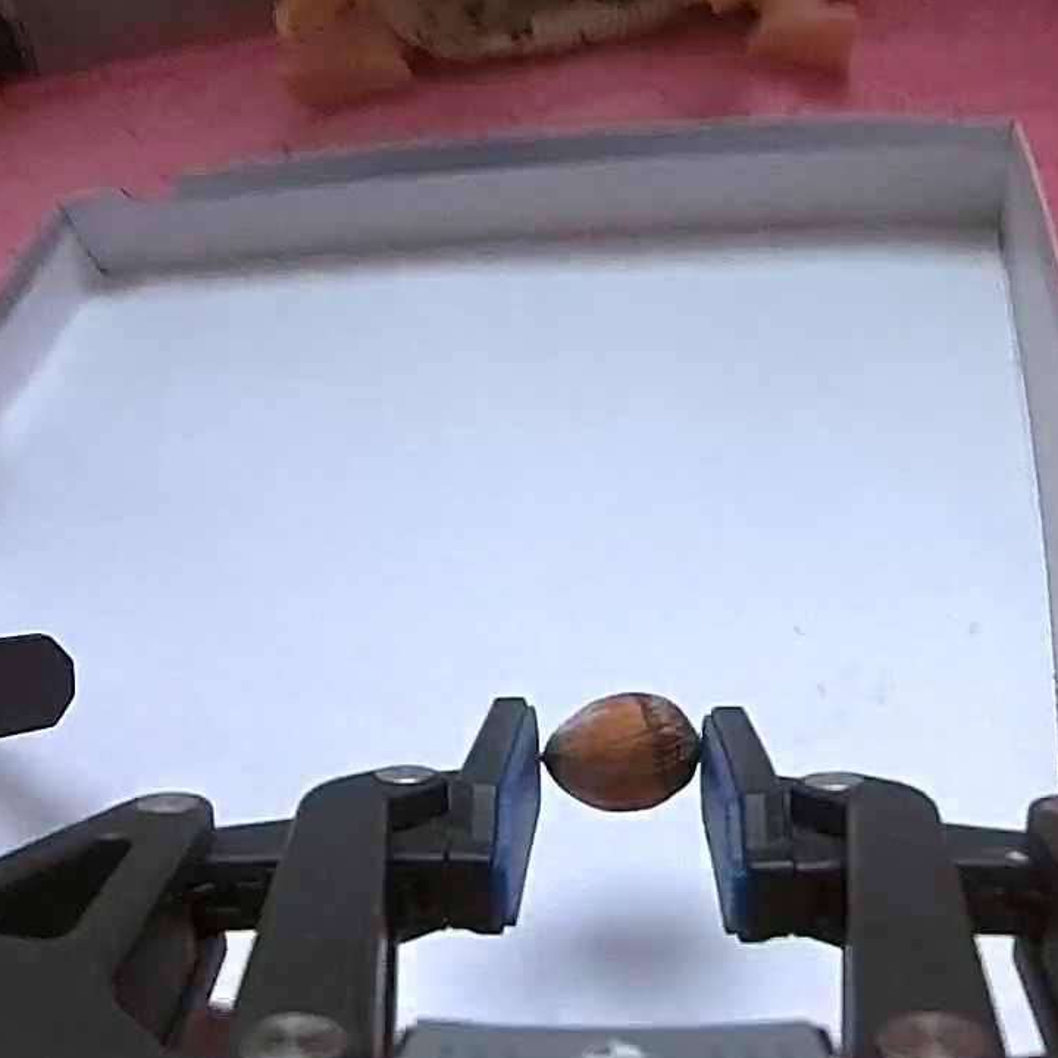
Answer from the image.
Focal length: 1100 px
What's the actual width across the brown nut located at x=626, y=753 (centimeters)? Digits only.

2.0

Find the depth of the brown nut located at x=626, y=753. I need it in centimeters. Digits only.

14.3

